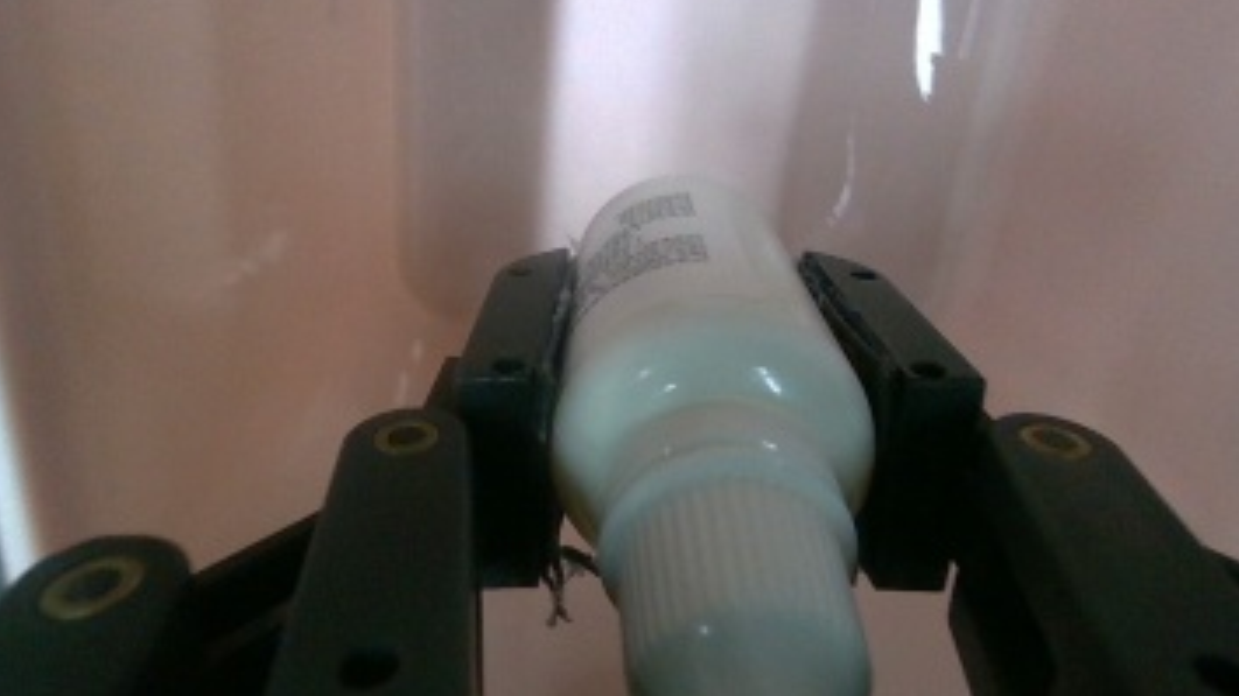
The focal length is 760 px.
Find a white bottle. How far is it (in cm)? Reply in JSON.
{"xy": [715, 414], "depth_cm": 6.9}
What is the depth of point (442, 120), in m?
0.180
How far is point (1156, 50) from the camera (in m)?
0.177
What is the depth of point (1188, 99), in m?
0.181
